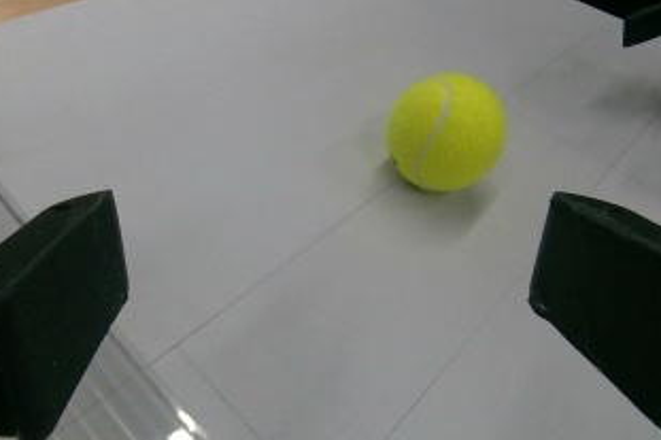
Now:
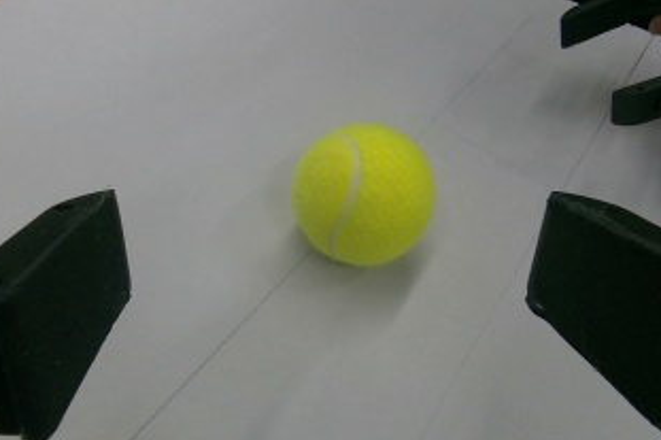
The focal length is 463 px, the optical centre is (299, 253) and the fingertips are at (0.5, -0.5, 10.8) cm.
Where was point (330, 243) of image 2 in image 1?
[417, 163]
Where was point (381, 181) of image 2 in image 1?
[466, 110]
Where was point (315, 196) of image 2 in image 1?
[410, 121]
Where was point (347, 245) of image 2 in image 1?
[432, 163]
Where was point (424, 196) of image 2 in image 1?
[499, 129]
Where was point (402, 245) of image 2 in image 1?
[477, 169]
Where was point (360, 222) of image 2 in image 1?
[446, 141]
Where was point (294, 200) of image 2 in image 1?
[390, 131]
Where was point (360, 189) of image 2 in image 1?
[449, 115]
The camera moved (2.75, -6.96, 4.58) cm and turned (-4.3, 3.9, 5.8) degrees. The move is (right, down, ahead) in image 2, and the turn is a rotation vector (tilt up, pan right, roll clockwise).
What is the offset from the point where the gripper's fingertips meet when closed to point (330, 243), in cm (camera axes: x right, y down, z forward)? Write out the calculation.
In image 1: (417, 163)
Lens distortion: small
Corrected for the turn = (417, 163) rotated by (4.3, -3.9, -5.8) degrees = (374, 118)
Parallax in y = 118 - 243 = -125 px
Pixels from centre = 118 - 253 = -135 px
Depth = (focal length * move down - pixels from centre * move ahead) / parallax = (463 * (-6.96) - (-135) * 4.58) / (-125) = (-3222.48 - (-618.3)) / (-125) = -2604.18 / (-125) = 20.8 cm
Right of the camera = (x - centre x) * depth / focal length = (330 - 299) * 20.8 / 463 = 1.4 cm
Down from the camera = (y - centre y) * depth / focal length = (243 - 253) * 20.8 / 463 = -0.4 cm
From the fingertips = (right, down, depth) - fingertips = (1.4, -0.4, 20.8) - (0.5, -0.5, 10.8) = (0.9, 0.1, 10.0) cm
Would closing now pinch that exact spot? no
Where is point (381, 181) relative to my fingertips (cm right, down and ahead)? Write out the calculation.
In image 1: (466, 110)
Lens distortion: small
Corrected for the turn = (466, 110) rotated by (4.3, -3.9, -5.8) degrees = (418, 60)
Parallax in y = 60 - 181 = -121 px
Pixels from centre = 60 - 253 = -193 px
Depth = (focal length * move down - pixels from centre * move ahead) / parallax = (463 * (-6.96) - (-193) * 4.58) / (-121) = (-3222.48 - (-883.94)) / (-121) = -2338.54 / (-121) = 19.3 cm
Right of the camera = (x - centre x) * depth / focal length = (381 - 299) * 19.3 / 463 = 3.4 cm
Down from the camera = (y - centre y) * depth / focal length = (181 - 253) * 19.3 / 463 = -3.0 cm
From the fingertips = (right, down, depth) - fingertips = (3.4, -3.0, 19.3) - (0.5, -0.5, 10.8) = (2.9, -2.5, 8.5) cm
Would closing now pinch that exact spot? no
